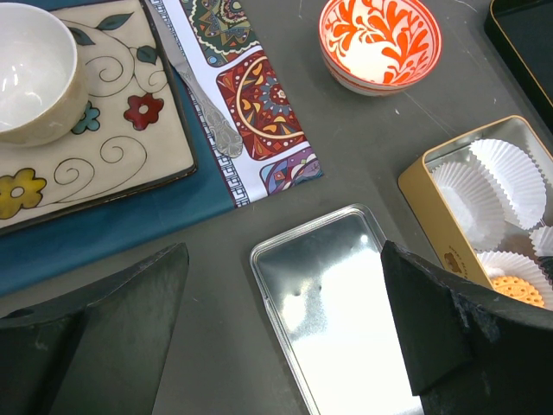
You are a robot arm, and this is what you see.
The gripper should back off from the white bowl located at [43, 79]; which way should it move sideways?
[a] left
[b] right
b
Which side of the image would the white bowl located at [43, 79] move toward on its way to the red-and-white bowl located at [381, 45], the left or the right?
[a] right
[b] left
a
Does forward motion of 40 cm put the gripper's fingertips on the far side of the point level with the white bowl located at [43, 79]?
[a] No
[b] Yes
b
